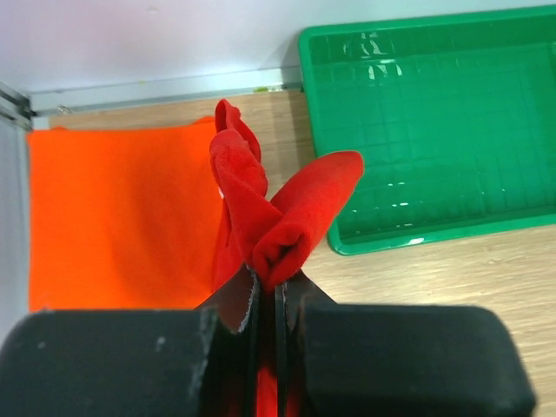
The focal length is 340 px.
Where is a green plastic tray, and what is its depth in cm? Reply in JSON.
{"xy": [443, 100], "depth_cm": 42.5}
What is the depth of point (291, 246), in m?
0.104
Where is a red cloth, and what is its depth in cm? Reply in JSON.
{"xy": [271, 234], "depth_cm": 10.3}
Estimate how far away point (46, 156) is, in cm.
37.0
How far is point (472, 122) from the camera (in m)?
0.425
